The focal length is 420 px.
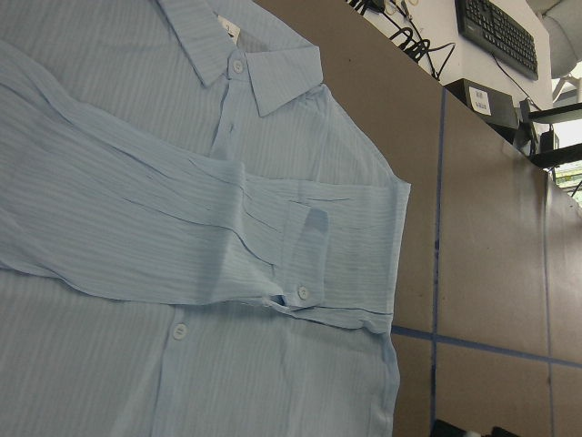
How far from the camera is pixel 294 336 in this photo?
41.8cm

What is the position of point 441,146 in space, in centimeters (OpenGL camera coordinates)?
(23.4, 11.7, -66.1)

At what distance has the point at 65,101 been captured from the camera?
0.31 meters

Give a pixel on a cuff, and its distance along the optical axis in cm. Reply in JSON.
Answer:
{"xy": [306, 247], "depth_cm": 44.4}

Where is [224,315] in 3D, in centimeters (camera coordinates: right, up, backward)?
(-5.9, -8.3, -37.2)

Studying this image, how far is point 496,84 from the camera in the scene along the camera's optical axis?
107.8 cm

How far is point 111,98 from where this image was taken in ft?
1.10

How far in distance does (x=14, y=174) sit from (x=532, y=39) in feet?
4.66

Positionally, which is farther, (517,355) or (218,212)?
(517,355)

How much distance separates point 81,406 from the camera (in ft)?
0.96

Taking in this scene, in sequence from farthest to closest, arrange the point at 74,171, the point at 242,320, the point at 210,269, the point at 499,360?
the point at 499,360 → the point at 242,320 → the point at 210,269 → the point at 74,171

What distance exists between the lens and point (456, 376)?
0.60 metres

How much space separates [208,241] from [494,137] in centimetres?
64.6

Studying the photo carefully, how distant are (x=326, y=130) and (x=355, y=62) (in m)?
0.12

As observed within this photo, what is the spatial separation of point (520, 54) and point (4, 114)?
4.180 ft

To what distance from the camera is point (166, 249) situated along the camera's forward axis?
34.6cm

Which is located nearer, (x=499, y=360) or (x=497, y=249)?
(x=499, y=360)

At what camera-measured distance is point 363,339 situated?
1.571 ft
